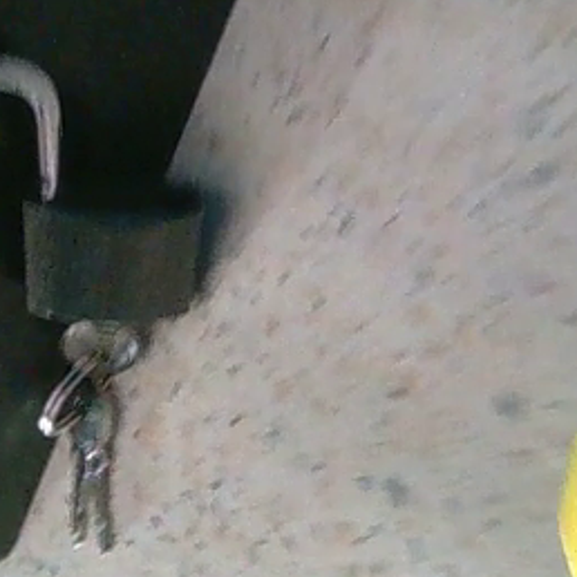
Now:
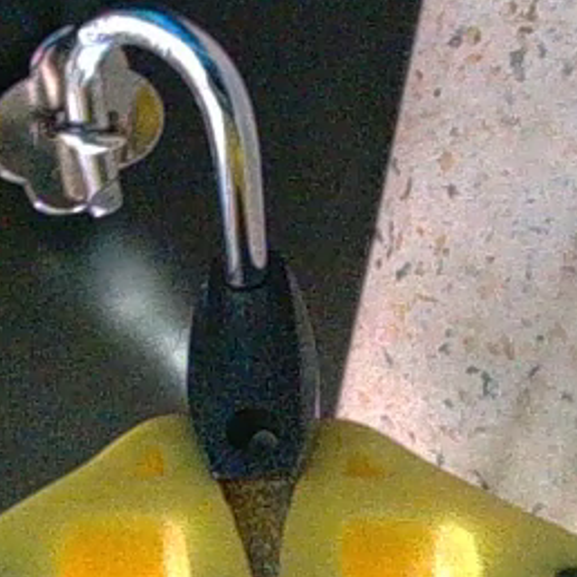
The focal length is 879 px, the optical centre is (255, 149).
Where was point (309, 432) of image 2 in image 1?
on the gripper
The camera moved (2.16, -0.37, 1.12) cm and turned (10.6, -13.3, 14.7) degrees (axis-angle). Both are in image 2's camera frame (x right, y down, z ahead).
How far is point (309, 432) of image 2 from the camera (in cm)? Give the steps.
In image 1: it moves with the camera, so can't triangulate
Estimated depth ≈ 8.3 cm
